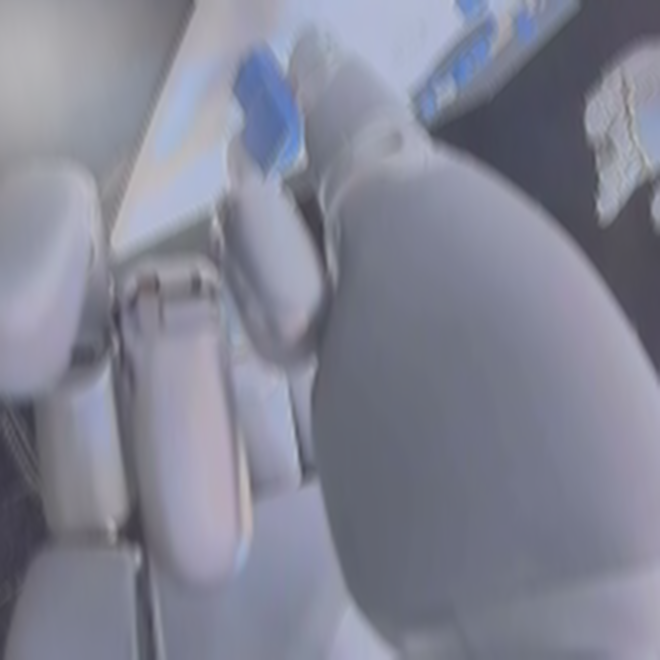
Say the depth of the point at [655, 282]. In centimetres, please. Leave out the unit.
105.0
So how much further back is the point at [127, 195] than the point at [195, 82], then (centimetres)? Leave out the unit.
3.0
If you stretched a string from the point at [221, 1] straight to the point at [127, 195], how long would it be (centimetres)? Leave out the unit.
7.4
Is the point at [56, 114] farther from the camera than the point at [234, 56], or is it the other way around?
point at [234, 56]
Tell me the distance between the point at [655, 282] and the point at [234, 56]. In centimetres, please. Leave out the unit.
134.8
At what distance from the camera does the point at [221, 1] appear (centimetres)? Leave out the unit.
8.7
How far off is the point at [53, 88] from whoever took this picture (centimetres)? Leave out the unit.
8.0
